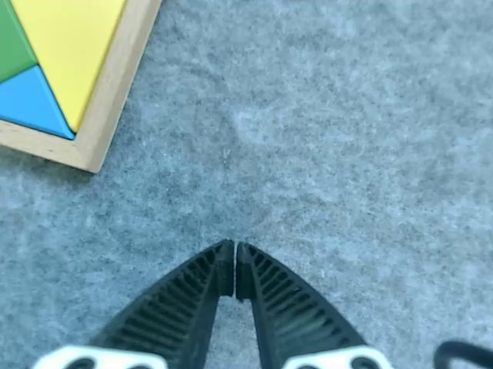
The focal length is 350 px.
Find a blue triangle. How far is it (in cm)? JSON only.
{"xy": [28, 101], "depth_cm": 13.3}
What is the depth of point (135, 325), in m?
0.085
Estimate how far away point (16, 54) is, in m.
0.135
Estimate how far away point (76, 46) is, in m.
0.136
